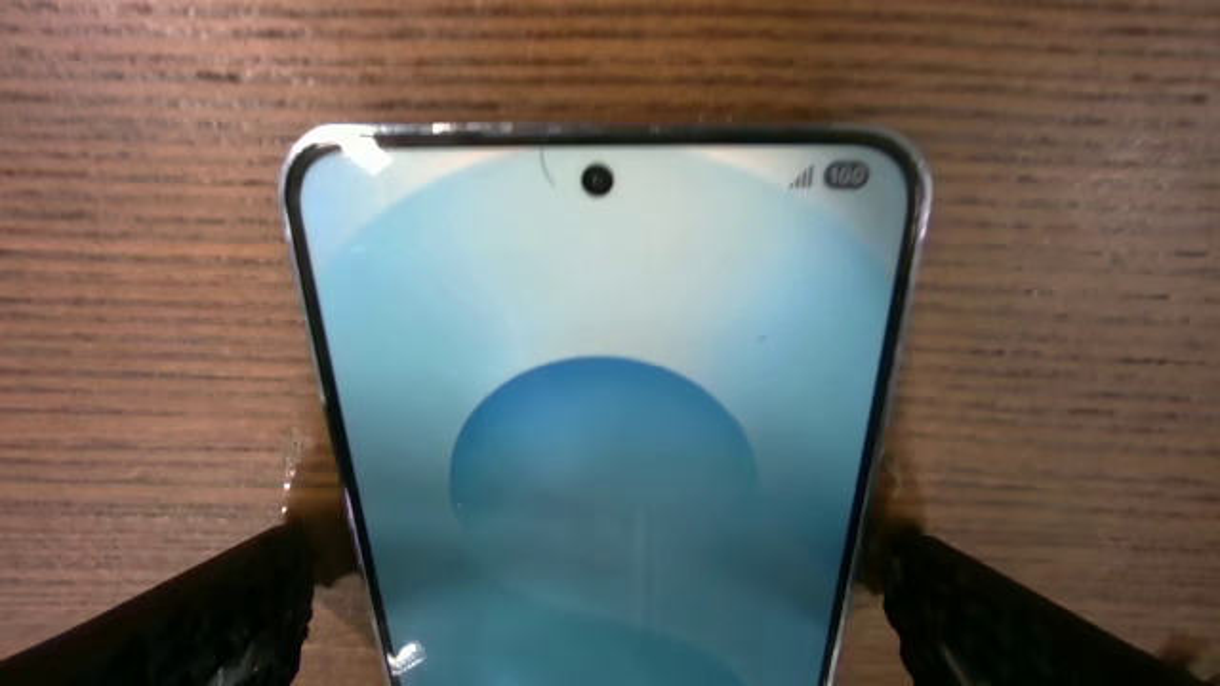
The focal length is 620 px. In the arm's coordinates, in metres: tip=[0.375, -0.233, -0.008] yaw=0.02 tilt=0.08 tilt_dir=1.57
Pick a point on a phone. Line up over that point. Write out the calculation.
Phone: at (603, 296)
Going straight down, the gripper lands at: (604, 563)
Error right in the image: about 0.000 m
Error up in the image: about 0.045 m
Image right, in the arm's axes = (cos(yaw), sin(yaw)) = (cos(0.02), sin(0.02)) = (1.000, 0.020)
Image up, in the arm's axes = (-sin(yaw), cos(yaw)) = (-0.020, 1.000)
Move = error right * image right + error up * image up = 0.000 * (1.000, 0.020) + 0.045 * (-0.020, 1.000) = (-0.001, 0.045) m
Goal = tip + move = (0.375, -0.233) + (-0.001, 0.045) = (0.374, -0.188) m
Length of the move = sqrt((-0.001)^2 + 0.045^2) = 0.045 m
Lined up to begin with (within 0.02 m)? 0.045 >= 0.02, so no
